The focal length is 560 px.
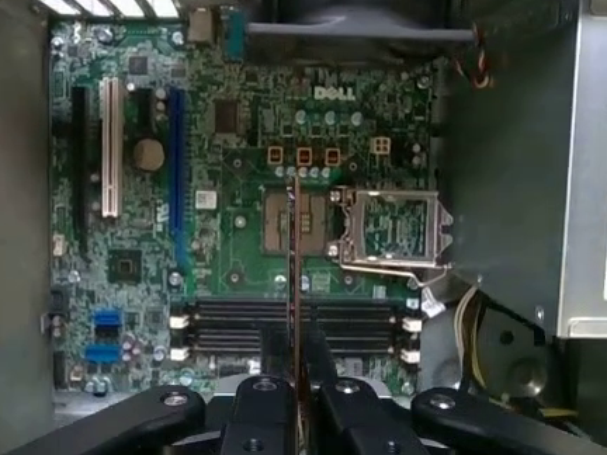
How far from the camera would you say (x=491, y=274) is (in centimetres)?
30.0

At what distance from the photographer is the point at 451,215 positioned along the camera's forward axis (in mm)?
356

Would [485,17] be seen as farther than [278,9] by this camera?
Yes

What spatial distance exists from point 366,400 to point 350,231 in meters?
0.253

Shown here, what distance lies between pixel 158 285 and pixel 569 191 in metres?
0.247

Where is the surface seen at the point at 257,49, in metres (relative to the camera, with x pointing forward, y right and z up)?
(0.247, -0.021, 0.081)

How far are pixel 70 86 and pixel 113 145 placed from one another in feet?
0.163

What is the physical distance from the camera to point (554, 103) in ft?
0.784

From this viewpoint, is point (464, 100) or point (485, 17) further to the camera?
point (464, 100)

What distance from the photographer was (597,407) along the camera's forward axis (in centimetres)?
37.0

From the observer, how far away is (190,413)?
107 millimetres

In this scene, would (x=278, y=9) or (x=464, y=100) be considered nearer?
(x=278, y=9)

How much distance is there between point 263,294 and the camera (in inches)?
14.58

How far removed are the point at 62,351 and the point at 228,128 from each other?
184mm

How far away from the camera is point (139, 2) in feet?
0.969

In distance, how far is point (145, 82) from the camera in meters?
0.342

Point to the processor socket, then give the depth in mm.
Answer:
(274, 229), 363 mm

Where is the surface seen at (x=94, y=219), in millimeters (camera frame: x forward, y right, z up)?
(351, -136, 5)

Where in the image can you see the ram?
[292,273]
